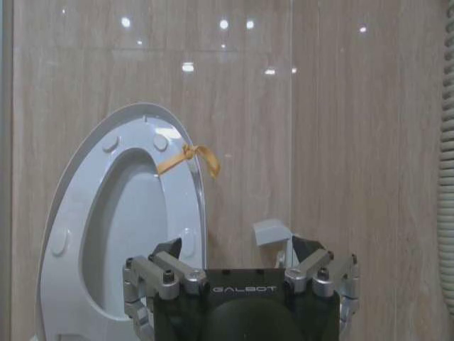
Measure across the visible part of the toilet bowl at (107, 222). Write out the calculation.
Real span ≈ 38.2 cm
Opposite edges: (47, 222), (205, 222)
Span in pixels = 205 − 47 = 158 px
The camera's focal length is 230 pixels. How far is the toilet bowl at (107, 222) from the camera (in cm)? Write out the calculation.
Depth = focal length × real span / span in pixels = 230 × 38.2 / 158 = 55.6 cm
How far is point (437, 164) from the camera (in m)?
0.248
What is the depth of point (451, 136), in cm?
23.3
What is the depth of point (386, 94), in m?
0.335
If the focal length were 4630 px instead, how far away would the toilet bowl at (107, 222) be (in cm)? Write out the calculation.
Depth = focal length × real span / span in pixels = 4630 × 38.2 / 158 = 1119.4 cm
